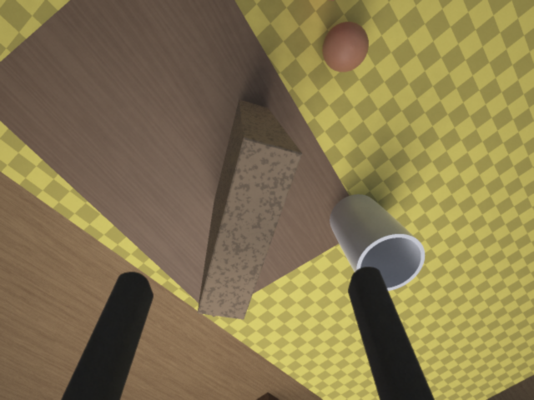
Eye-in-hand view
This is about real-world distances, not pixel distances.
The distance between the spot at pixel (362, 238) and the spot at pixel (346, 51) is 18 cm.
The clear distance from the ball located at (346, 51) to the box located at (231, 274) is 7 cm.
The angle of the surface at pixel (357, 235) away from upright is 1°.
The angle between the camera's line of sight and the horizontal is 64°.
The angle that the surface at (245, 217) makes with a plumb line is 90°.
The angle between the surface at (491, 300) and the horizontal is 0°.
